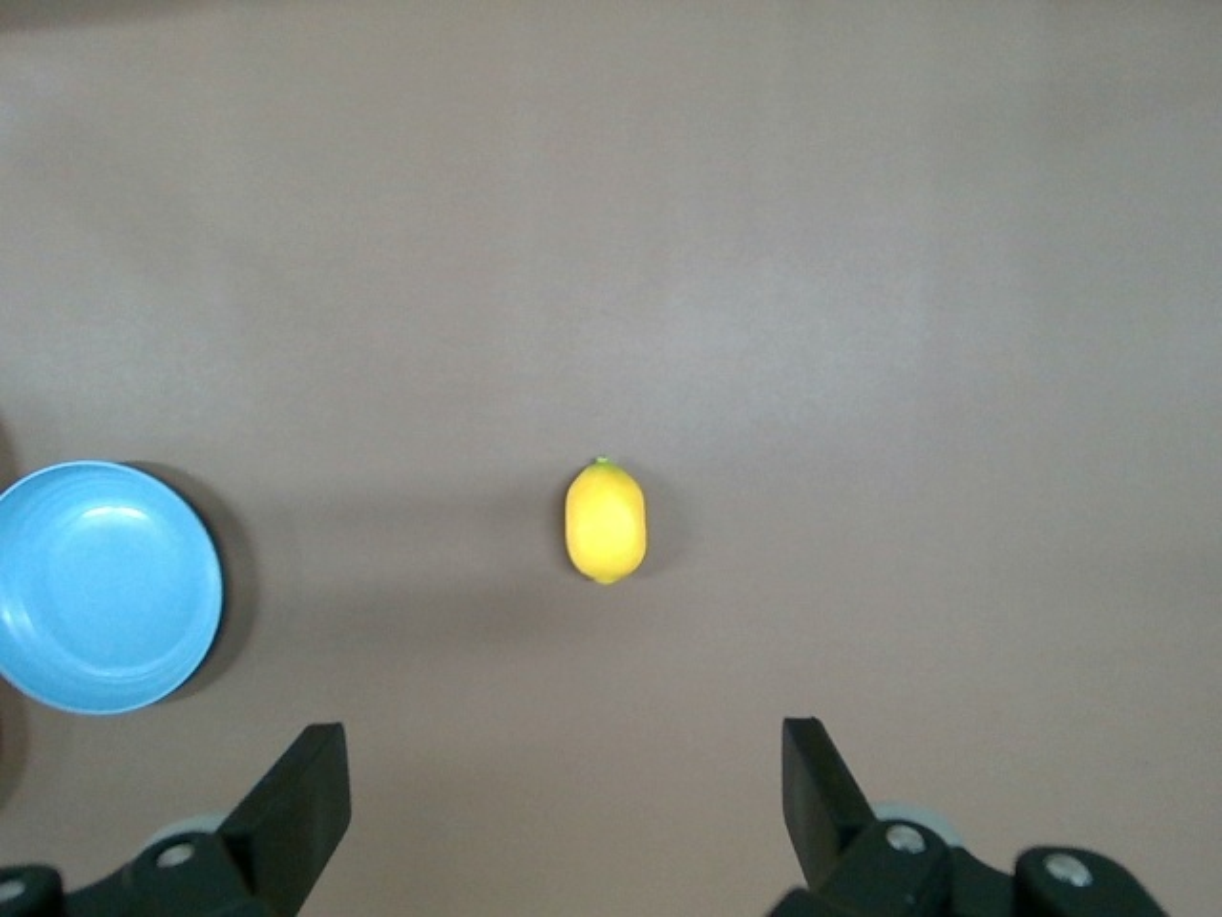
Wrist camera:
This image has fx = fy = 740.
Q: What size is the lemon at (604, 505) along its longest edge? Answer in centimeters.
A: 9.2 cm.
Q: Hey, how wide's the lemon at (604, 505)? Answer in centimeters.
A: 5.6 cm.
